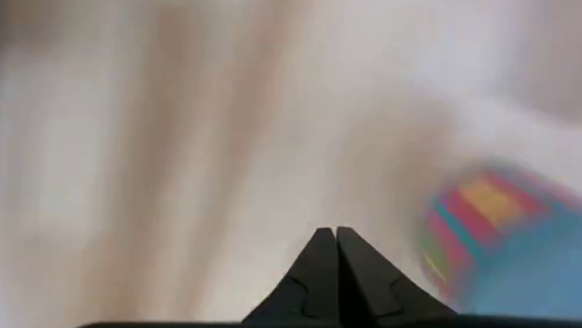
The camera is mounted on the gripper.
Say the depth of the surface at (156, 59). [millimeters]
The depth of the surface at (156, 59) is 147 mm.
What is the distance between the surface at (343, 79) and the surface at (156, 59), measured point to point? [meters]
Between the surface at (343, 79) and the surface at (156, 59), the distance is 0.071 m.
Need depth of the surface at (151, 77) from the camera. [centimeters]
Looking through the camera, the surface at (151, 77) is about 14.9 cm away.
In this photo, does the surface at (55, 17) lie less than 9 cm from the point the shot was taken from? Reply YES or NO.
NO
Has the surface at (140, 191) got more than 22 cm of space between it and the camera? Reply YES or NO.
NO
